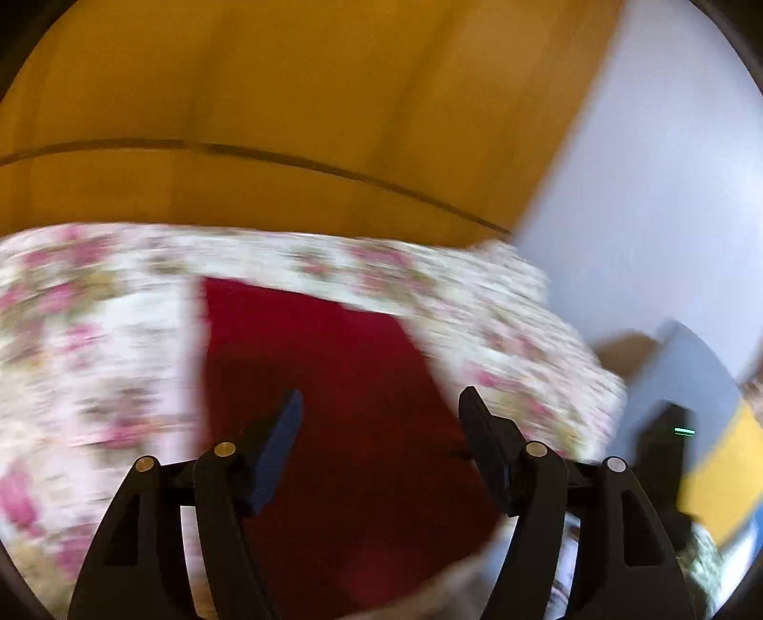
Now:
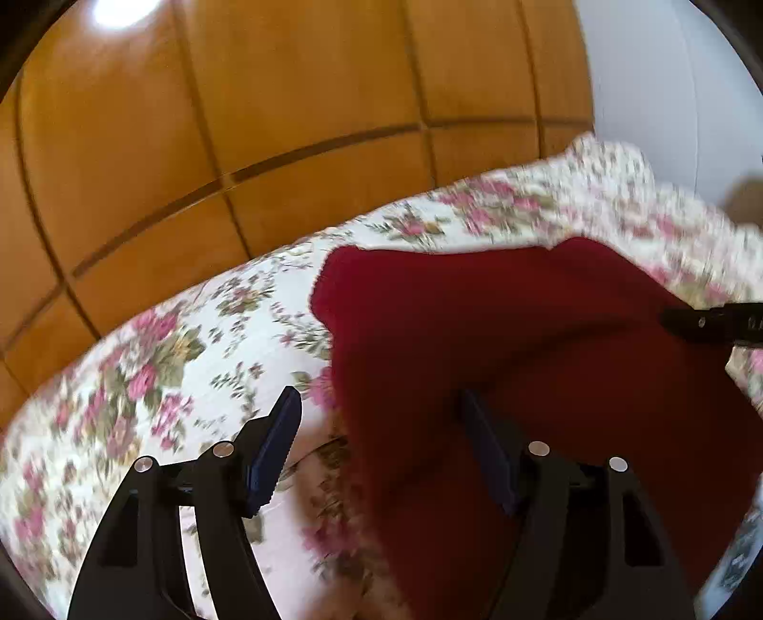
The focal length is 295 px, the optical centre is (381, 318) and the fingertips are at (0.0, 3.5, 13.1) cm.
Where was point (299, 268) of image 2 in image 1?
[219, 260]
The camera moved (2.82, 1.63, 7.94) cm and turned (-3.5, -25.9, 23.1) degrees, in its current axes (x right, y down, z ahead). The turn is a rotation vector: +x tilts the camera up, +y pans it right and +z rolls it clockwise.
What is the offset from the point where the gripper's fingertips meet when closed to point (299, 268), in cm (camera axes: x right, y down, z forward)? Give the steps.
Match in image 1: (219, 260)
Lens distortion: too large to triangulate
Depth ≈ 34.5 cm
Right of the camera ≈ -10.0 cm
Down from the camera ≈ -6.1 cm
Offset = (right, down, depth) − fingertips = (-10.0, -6.1, 34.5) − (0.0, 3.5, 13.1) = (-10.0, -9.6, 21.4) cm
Would the fingertips close on that exact spot? no
